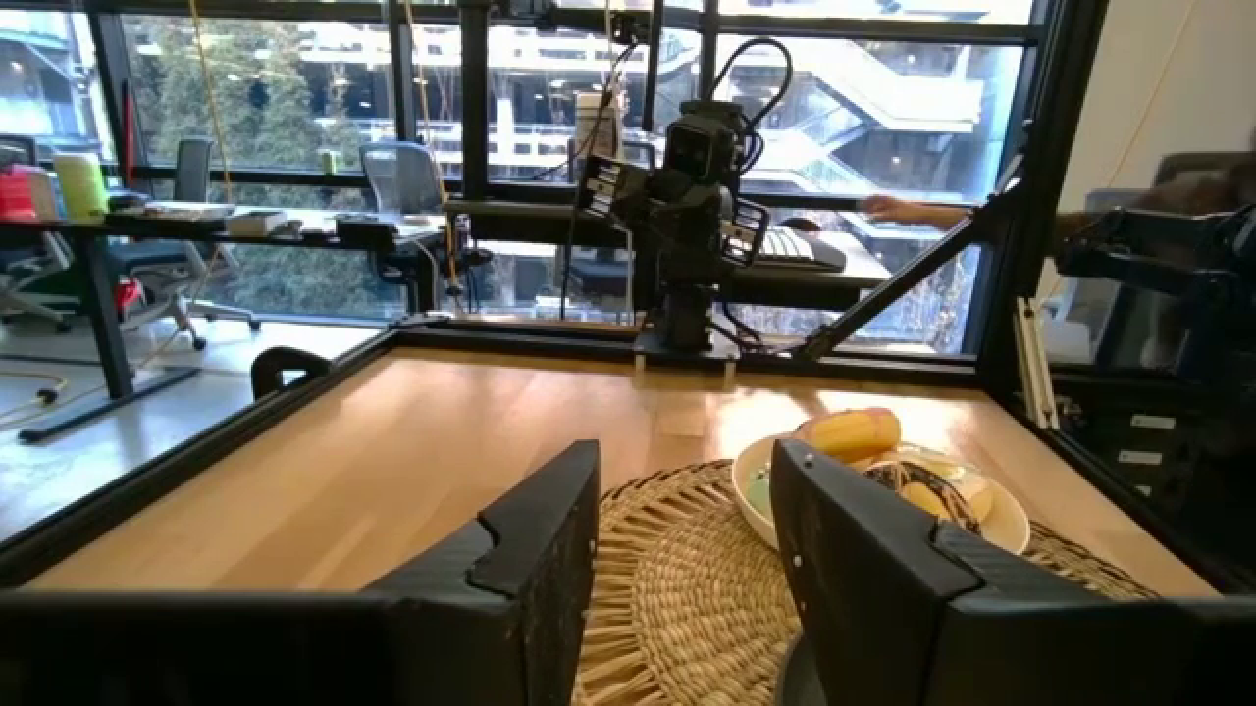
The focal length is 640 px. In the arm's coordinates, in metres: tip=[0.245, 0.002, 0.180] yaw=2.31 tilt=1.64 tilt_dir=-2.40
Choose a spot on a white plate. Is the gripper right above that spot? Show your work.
White plate: pixel (1005, 526)
Spot straight below the gripper: below the image
Error right in the image: about 0.241 m
Error up in the image: about 0.266 m
Image right, in the arm's axes = (cos(yaw), sin(yaw)) = (cos(2.31), sin(2.31)) = (-0.674, 0.739)
Image up, in the arm's axes = (-sin(yaw), cos(yaw)) = (-0.739, -0.674)
Move = error right * image right + error up * image up = 0.241 * (-0.674, 0.739) + 0.266 * (-0.739, -0.674) = (-0.359, -0.001) m
Goal = tip + move = (0.245, 0.002) + (-0.359, -0.001) = (-0.114, 0.001) m
Length of the move = sqrt((-0.359)^2 + (-0.001)^2) = 0.359 m
Lined up (within 0.02 m)? 0.359 >= 0.02, so no
